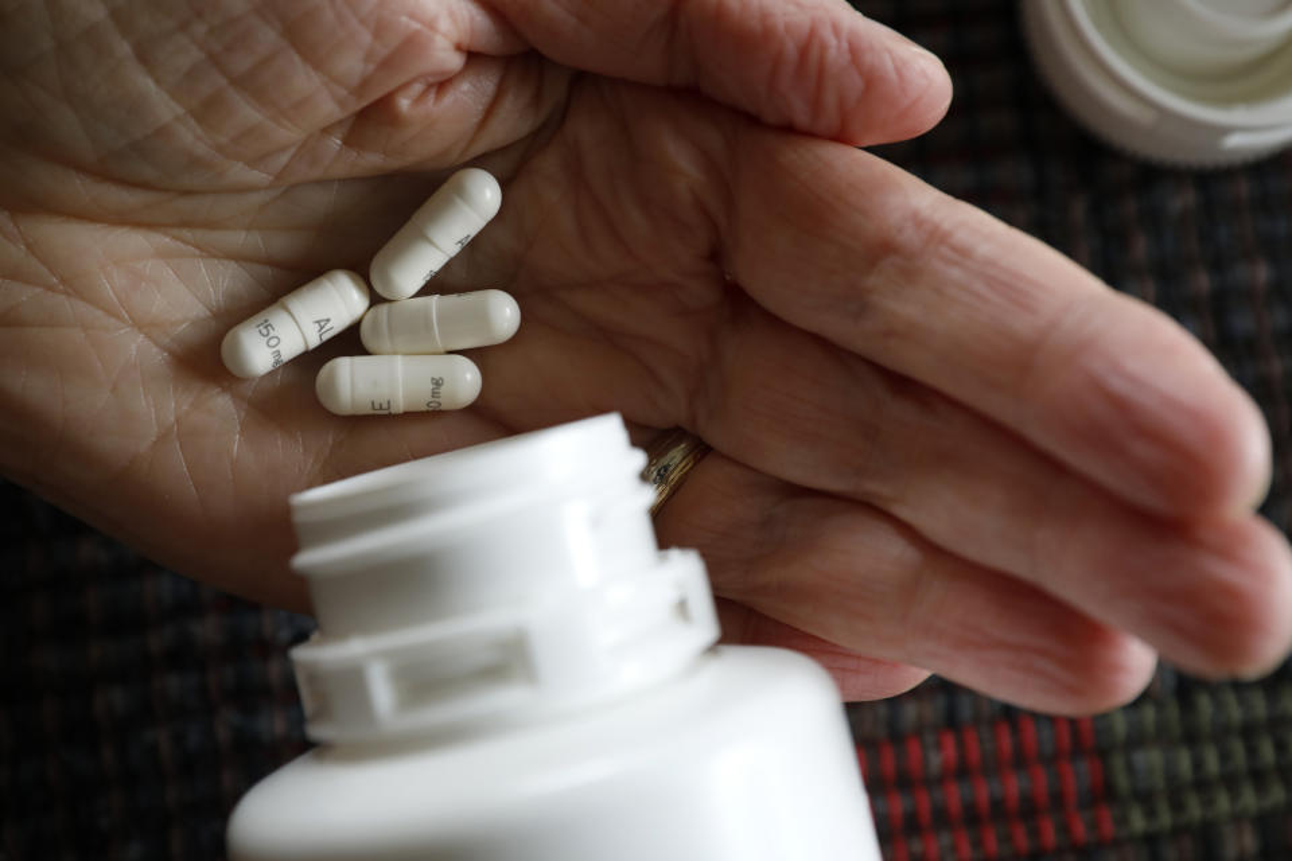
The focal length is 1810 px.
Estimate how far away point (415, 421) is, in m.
0.207
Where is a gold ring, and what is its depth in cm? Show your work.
Pixel: (670, 463)
Opposite edges: (650, 514), (688, 432)
Apparent size = sqrt((688 - 650)^2 + (514 - 432)^2) = 90 px
True size ≈ 1.0 cm
Distance = focal length * true size / apparent size = 1810 * 1.0 / 90 = 20.1 cm
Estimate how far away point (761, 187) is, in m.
0.190
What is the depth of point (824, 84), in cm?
18.6
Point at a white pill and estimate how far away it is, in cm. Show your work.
Pixel: (397, 384)
Opposite edges: (314, 388), (479, 381)
Apparent size = sqrt((479 - 314)^2 + (388 - 381)^2) = 165 px
True size ≈ 1.9 cm
Distance = focal length * true size / apparent size = 1810 * 1.9 / 165 = 20.8 cm
